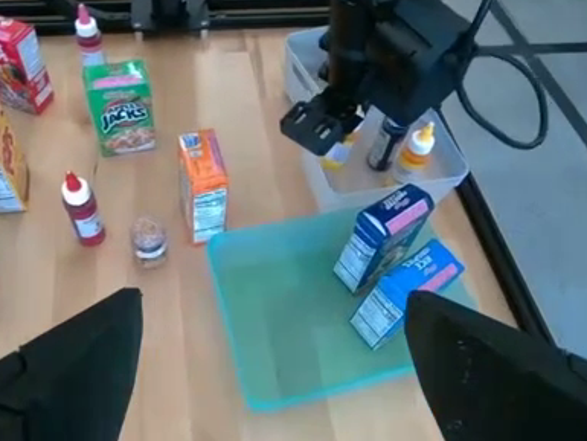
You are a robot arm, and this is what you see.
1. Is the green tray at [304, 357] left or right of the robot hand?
right
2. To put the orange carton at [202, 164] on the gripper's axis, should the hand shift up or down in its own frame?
down
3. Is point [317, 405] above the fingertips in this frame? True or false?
false
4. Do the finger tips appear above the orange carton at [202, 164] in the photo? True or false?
false
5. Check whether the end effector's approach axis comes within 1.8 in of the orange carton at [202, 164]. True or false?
false
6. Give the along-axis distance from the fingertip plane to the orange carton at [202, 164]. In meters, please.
0.405 m
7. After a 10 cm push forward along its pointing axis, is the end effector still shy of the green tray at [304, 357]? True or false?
true
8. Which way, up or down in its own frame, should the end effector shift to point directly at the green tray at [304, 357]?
down
